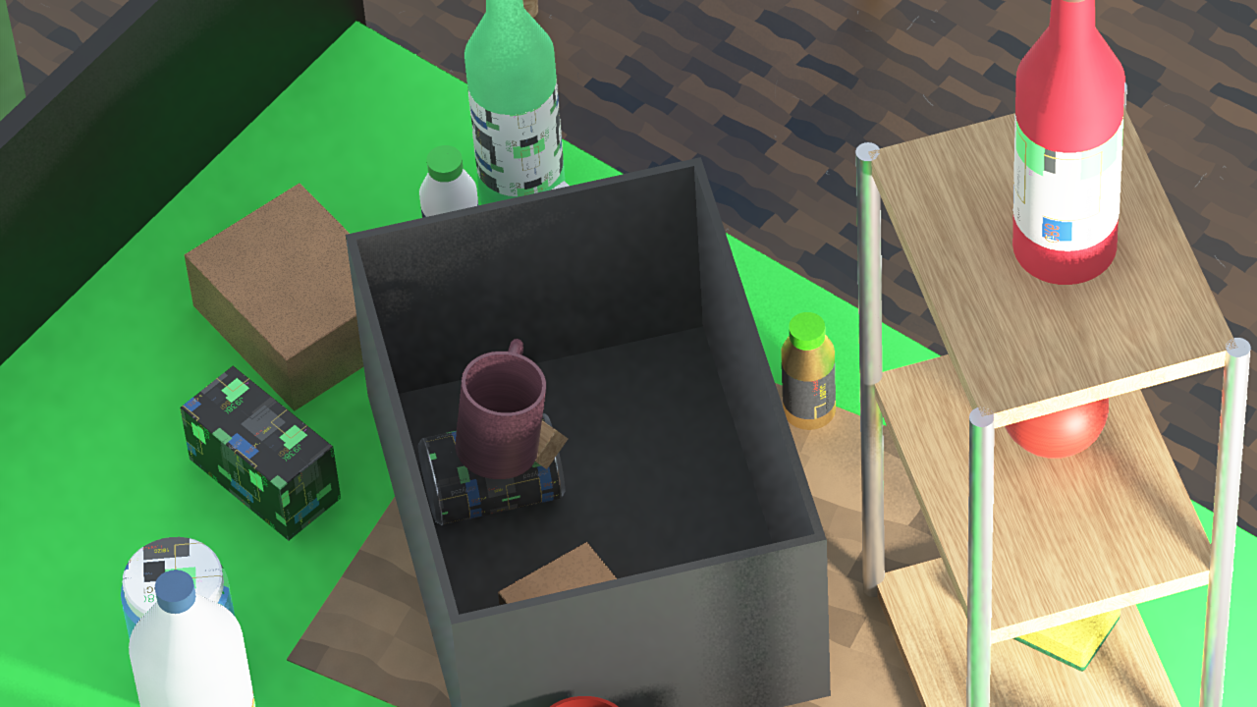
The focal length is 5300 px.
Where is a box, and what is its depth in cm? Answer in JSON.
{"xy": [282, 295], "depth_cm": 449.2}
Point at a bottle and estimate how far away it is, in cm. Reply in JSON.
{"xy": [808, 373], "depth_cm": 440.6}
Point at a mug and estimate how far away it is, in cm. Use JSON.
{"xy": [500, 413], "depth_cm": 425.1}
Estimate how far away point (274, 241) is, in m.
4.53
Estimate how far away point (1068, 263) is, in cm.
381.5
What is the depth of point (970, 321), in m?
3.82
